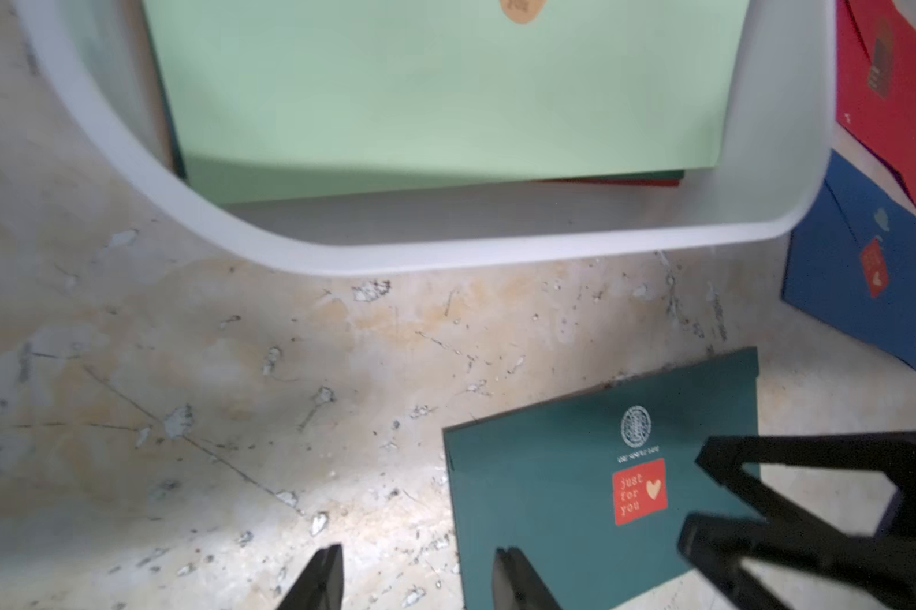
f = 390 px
Operator: If a tape measure were stretched from the navy envelope seen at x=864, y=251 to the dark green envelope seen at x=532, y=463, which way would it unroll in the image, left or right?
Robot: left
Operator: If you're looking at the dark green envelope seen at x=532, y=463 in the image and want to look at the navy envelope seen at x=864, y=251 next, which way do you shift your gaze, right or left?
Robot: right
